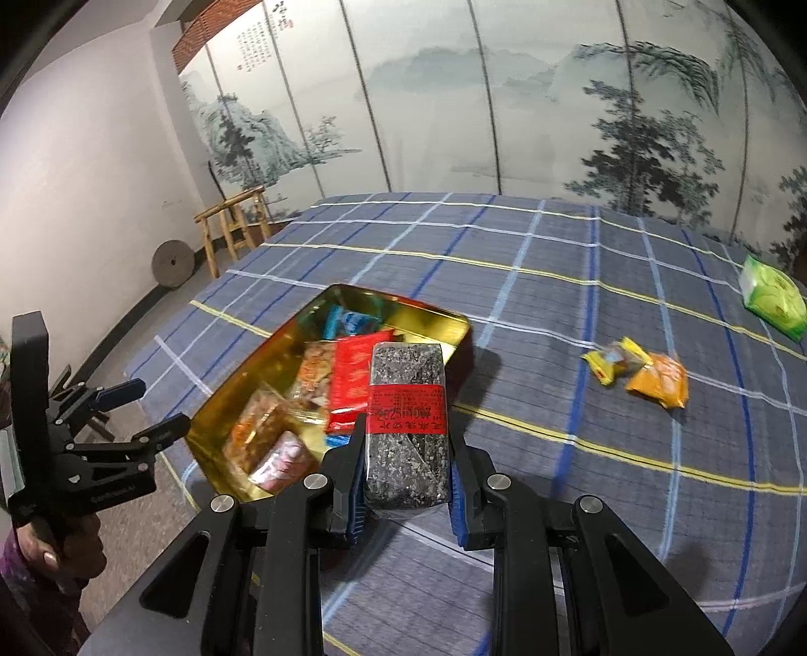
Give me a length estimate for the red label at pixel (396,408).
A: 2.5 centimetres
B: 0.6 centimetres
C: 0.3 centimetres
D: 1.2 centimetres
A: 2.5 centimetres

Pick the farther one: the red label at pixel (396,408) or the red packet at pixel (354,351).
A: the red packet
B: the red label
A: the red packet

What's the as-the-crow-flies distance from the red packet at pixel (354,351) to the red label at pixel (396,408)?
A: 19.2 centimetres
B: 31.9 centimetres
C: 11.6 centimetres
A: 19.2 centimetres

